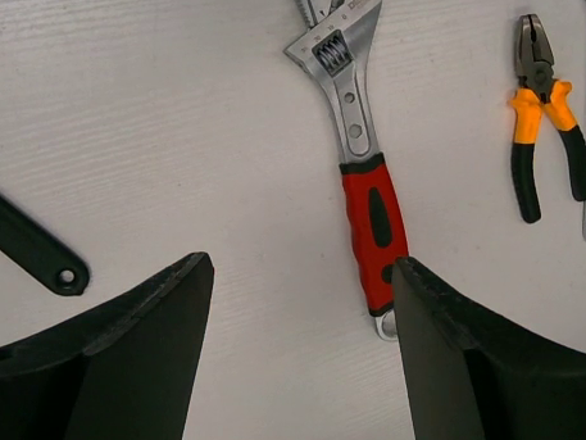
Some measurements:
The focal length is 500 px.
Input: A bar sliding in from the right side of the image would reach which one last, the red-handled wrench at pixel [351, 136] or the orange pliers at pixel [527, 123]?
Output: The red-handled wrench
Input: If someone behind the camera can't find the red-handled wrench at pixel [351, 136], should I say check to the left or right of the orange pliers at pixel [527, 123]?
Output: Left
